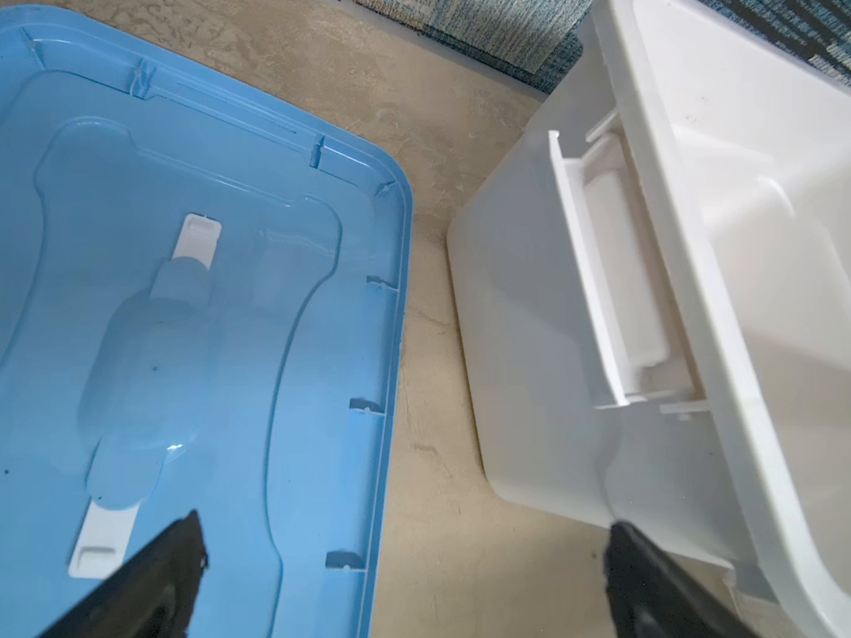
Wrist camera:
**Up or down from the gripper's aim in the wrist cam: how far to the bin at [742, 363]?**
up: 0.019 m

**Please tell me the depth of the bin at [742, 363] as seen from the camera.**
0.123 m

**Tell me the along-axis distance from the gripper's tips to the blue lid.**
0.097 m

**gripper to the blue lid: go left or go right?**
left

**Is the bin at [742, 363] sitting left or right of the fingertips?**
right

